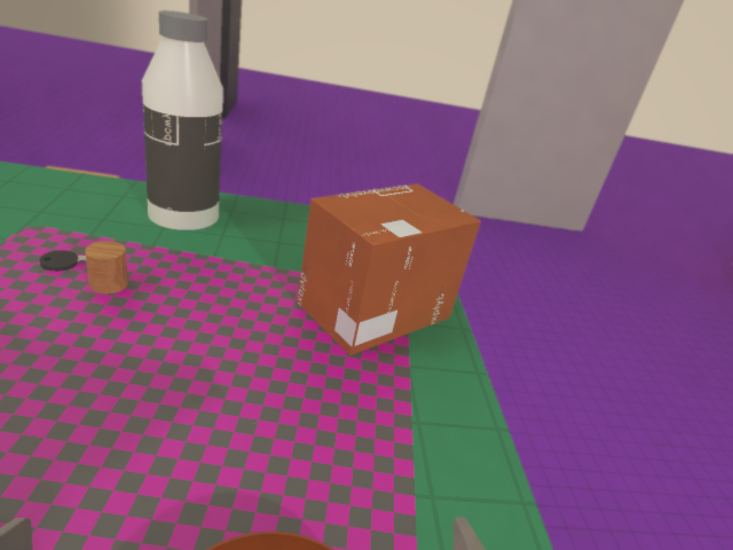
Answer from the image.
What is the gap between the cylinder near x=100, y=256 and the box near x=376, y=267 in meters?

Approx. 0.104 metres.

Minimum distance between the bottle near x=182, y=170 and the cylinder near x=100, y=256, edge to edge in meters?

Approx. 0.072 metres.

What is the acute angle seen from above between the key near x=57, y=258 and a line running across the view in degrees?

Approx. 39 deg.

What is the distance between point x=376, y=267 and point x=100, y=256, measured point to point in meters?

Approx. 0.160 metres.

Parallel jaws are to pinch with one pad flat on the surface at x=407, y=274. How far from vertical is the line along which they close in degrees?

Approx. 90 deg.

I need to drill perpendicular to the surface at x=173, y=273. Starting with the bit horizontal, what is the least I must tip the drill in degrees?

Approx. 90 deg.

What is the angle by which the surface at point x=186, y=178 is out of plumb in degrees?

Approx. 0 deg.

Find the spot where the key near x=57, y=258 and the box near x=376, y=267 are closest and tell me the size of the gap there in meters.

Approx. 0.124 metres.

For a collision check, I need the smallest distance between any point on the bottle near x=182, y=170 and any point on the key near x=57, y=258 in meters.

Approx. 0.057 metres.

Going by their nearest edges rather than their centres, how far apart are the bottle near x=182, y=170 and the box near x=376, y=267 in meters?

Approx. 0.116 metres.

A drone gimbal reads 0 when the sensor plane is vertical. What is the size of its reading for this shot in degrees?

Approx. 31 deg.

